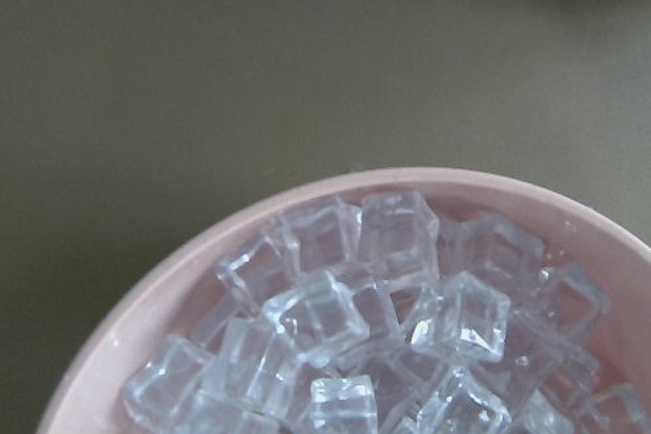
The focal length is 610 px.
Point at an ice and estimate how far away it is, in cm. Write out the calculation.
Location: (155, 393)
Endpoints: (142, 368), (187, 397)
Span in the image = √((187 - 142)² + (397 - 368)²) = 54 px
True span ≈ 1.7 cm
Depth = focal length · true span / span in the image = 610 · 1.7 / 54 = 19.2 cm
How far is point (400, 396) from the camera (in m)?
0.20
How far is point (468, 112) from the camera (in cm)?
25.6
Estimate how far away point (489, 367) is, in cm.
20.3
